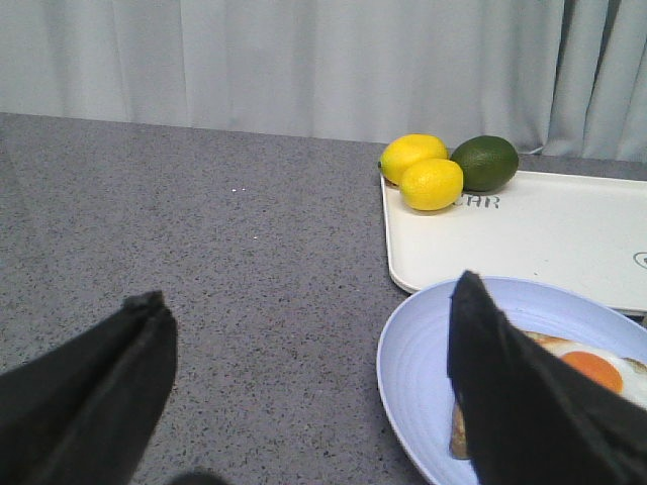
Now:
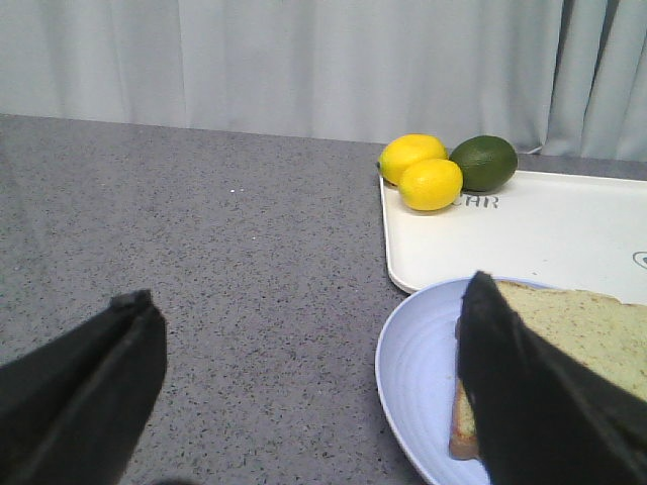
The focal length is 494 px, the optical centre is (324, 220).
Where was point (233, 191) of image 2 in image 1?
[234, 190]
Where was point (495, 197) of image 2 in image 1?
[496, 197]
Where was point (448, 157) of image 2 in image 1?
[449, 157]
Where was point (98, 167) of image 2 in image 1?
[100, 166]
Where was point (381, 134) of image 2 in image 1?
[382, 134]
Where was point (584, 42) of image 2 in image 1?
[586, 43]
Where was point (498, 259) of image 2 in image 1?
[499, 259]
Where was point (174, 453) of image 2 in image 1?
[175, 451]
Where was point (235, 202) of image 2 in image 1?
[236, 201]
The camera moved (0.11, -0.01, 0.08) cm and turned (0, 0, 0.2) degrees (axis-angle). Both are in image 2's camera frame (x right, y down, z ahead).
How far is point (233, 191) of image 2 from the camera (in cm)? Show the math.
Match in image 1: (234, 190)
Lens distortion: small
With the camera's turn undone = (234, 190) rotated by (0, 0, -0.2) degrees = (234, 190)
Disparity in x = 234 - 233 = 1 px, too small to triangulate
Depth by eye ≈ 58.9 cm
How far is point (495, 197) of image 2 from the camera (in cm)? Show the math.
Match in image 1: (496, 197)
Lens distortion: small
With the camera's turn undone = (496, 197) rotated by (0, 0, -0.2) degrees = (496, 196)
Disparity in x = 496 - 495 = 1 px, too small to triangulate
Depth by eye ≈ 60.8 cm
